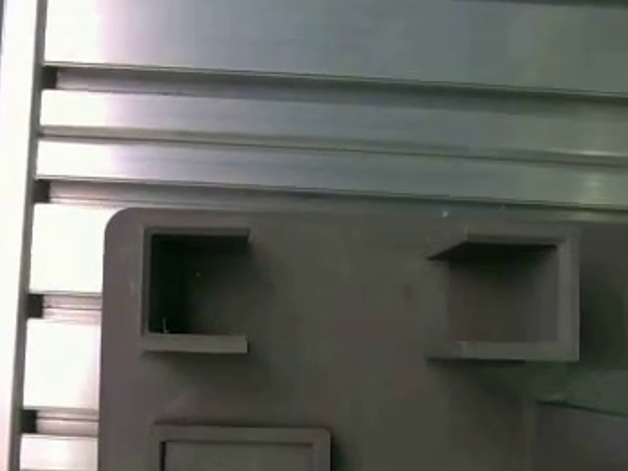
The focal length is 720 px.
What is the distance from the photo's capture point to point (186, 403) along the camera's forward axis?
0.753ft

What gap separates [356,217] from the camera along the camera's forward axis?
0.811ft

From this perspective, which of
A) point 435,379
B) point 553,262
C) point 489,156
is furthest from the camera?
point 489,156

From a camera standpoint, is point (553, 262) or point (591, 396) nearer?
point (553, 262)

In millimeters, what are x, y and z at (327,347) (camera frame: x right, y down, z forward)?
(4, 37, 238)

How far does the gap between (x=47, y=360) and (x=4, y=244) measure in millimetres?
43

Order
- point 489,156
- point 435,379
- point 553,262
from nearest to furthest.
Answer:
point 553,262 → point 435,379 → point 489,156

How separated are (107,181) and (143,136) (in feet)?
0.07

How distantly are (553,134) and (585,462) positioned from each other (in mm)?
116

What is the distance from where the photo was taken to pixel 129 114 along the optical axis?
0.25m

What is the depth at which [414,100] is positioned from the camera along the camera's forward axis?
0.26 m

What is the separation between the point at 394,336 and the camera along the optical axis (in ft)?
0.79

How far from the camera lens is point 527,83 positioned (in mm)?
269

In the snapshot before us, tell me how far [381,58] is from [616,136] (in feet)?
0.28

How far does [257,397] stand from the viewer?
0.764ft

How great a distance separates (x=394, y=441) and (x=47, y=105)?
0.543 feet

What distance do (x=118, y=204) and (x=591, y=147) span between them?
167mm

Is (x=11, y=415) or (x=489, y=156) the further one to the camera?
(x=489, y=156)

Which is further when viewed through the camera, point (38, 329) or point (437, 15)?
point (437, 15)

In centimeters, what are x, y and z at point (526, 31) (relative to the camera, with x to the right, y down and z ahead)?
(7.3, -7.1, 27.1)

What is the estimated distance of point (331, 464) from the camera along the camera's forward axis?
233mm

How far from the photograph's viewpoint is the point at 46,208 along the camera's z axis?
0.24 m

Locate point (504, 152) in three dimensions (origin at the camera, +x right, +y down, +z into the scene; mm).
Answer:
(66, -28, 265)
